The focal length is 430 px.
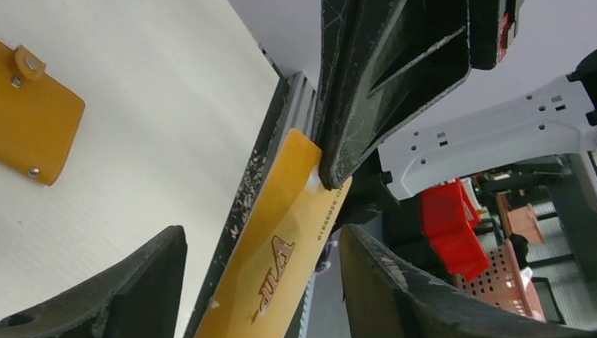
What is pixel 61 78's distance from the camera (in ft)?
1.101

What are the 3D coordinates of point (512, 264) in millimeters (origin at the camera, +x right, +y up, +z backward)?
(595, -268, -1245)

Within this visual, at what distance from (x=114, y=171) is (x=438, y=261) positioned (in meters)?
0.686

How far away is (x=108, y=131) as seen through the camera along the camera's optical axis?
359 millimetres

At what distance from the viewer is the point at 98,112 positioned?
356 millimetres

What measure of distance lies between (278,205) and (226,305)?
0.126 ft

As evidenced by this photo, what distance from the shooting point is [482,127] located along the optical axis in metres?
0.436

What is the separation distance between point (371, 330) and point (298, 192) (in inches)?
2.60

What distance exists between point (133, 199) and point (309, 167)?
246 millimetres

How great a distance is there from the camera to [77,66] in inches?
13.95

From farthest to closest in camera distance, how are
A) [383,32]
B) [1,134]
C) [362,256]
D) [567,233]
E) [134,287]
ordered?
[567,233]
[1,134]
[383,32]
[362,256]
[134,287]

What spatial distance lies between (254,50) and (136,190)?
35.4 centimetres

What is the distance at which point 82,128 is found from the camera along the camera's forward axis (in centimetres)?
33.7

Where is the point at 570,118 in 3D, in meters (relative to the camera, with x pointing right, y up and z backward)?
(0.240, 0.045, -0.399)

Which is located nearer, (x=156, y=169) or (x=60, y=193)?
(x=60, y=193)

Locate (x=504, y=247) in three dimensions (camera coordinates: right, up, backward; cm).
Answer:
(59.1, -22.7, -128.5)

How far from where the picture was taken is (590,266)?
4.047 meters

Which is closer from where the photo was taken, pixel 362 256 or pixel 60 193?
pixel 362 256

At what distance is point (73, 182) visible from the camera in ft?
1.030

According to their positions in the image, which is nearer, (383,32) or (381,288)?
(381,288)

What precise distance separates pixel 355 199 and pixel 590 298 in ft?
14.882

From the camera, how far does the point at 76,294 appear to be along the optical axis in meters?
0.083

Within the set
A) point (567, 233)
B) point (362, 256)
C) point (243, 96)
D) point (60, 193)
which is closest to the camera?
point (362, 256)
